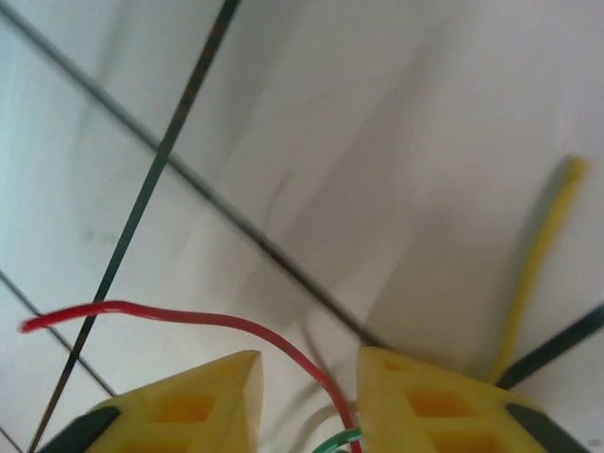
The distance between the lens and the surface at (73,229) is 12.9 cm.
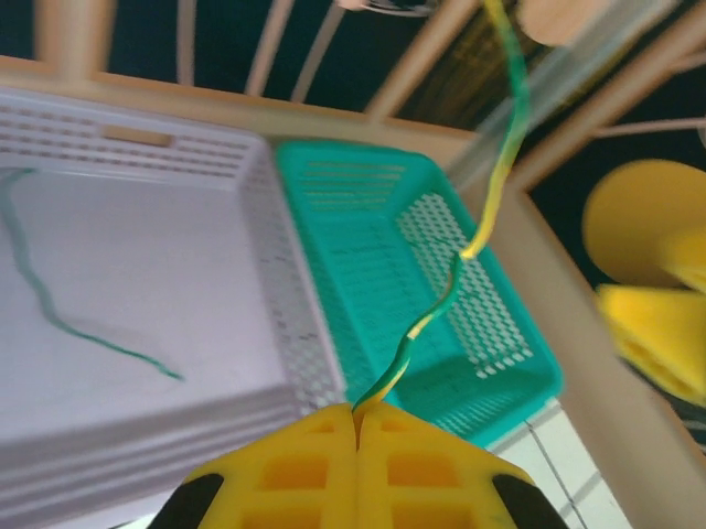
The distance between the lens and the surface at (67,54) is 34.8 cm.
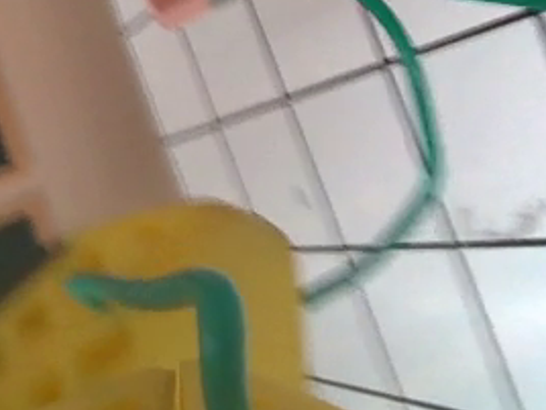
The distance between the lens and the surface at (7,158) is 70.3 cm.
